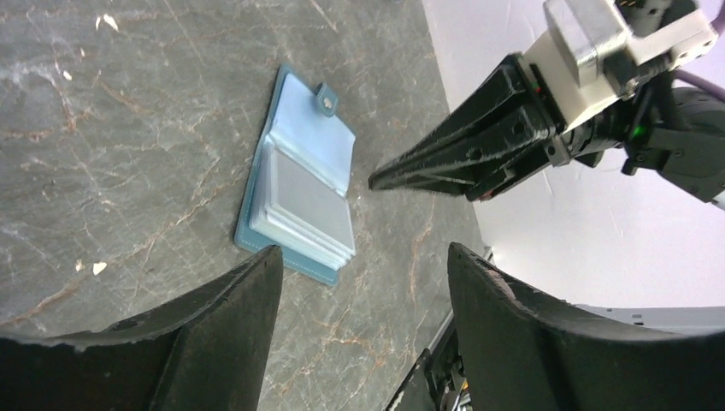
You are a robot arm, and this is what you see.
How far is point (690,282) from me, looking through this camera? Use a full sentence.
Point (690,282) is at a depth of 61.3 centimetres.
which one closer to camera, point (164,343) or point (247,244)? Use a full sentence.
For point (164,343) versus point (247,244), closer to the camera is point (164,343).
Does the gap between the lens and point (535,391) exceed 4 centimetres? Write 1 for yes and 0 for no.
1
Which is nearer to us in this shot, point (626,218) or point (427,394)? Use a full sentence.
Looking at point (626,218) and point (427,394), the camera sits closer to point (427,394).
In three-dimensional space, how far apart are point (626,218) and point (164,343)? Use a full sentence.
The real-world distance between point (626,218) and point (164,343) is approximately 74.9 centimetres.
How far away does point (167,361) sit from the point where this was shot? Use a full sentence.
Looking through the camera, point (167,361) is about 6.2 centimetres away.
